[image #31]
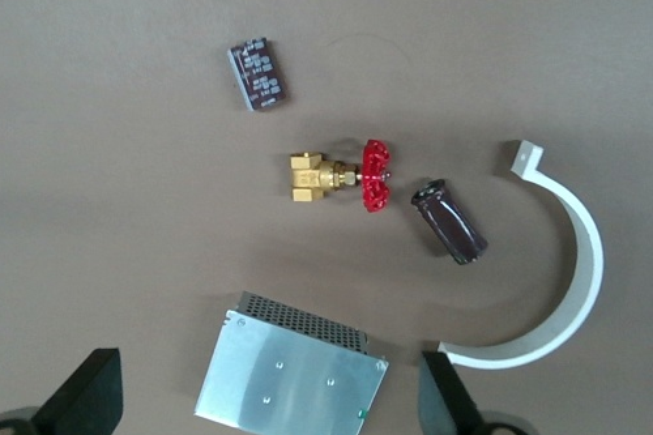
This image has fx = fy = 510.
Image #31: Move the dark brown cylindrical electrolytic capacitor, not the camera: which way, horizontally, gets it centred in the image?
Left.
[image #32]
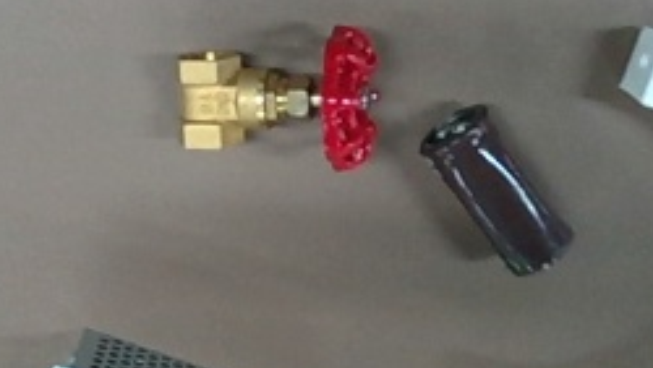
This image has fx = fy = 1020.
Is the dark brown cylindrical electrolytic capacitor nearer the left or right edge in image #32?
Right.
